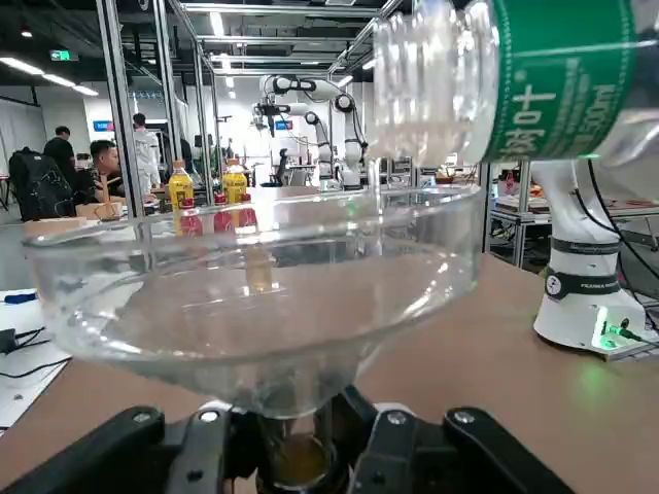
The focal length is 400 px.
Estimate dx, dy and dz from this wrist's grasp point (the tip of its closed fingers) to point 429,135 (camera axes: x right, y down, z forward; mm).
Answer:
(53, -104, 25)

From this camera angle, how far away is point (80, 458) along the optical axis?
8.7 centimetres

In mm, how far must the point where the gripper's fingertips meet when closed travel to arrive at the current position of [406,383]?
564

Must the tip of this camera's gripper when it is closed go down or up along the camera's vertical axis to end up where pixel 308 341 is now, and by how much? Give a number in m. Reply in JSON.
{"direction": "up", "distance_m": 0.029}

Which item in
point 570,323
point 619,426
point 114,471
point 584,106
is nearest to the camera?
point 114,471

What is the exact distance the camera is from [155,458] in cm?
9.5

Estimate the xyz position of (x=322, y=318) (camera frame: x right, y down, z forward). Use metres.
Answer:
(-0.002, 0.016, 0.097)

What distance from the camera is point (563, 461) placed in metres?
0.50

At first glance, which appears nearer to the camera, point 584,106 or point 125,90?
point 584,106

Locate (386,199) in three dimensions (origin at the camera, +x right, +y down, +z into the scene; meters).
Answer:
(0.027, -0.026, 0.194)

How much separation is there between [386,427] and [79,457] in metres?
0.07

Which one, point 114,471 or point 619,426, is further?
point 619,426

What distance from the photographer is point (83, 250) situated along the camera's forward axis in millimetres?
98

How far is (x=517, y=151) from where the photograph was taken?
187 mm

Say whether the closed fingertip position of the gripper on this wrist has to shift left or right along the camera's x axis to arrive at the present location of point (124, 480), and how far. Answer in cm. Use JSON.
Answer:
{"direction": "left", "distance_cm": 3.8}

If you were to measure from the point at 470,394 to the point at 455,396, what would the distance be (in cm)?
2.5

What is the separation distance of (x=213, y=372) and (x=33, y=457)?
618 millimetres

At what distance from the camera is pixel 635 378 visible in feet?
2.19

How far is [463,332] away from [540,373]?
181 millimetres

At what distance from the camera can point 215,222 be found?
228 mm

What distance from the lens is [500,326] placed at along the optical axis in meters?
0.87

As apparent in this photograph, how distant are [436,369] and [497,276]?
0.60 meters

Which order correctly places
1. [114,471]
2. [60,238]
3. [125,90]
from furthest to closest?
[125,90], [60,238], [114,471]

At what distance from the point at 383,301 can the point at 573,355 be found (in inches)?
31.36

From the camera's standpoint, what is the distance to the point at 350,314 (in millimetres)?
99

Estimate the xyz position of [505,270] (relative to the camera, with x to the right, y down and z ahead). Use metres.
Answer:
(0.551, 0.055, 1.263)

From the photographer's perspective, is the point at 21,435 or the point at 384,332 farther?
the point at 21,435
